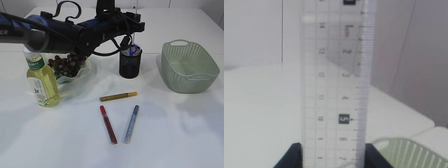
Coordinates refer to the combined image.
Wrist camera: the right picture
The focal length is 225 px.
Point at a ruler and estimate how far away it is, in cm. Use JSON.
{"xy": [334, 89], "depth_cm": 10.2}
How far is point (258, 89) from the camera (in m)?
0.699
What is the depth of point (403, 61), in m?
1.266
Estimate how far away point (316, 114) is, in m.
0.107
